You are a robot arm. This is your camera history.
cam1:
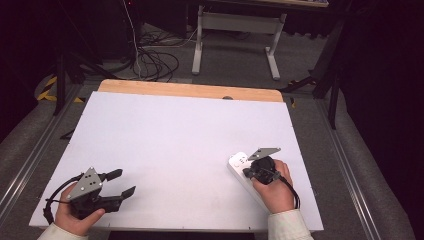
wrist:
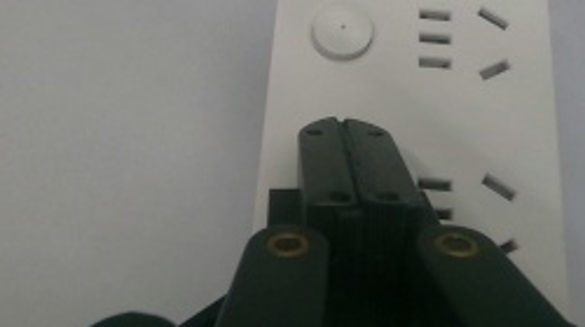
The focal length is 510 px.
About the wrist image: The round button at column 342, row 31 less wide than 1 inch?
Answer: Yes
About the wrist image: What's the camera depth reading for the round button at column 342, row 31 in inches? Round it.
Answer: 5 inches
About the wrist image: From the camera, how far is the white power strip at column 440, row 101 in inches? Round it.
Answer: 4 inches
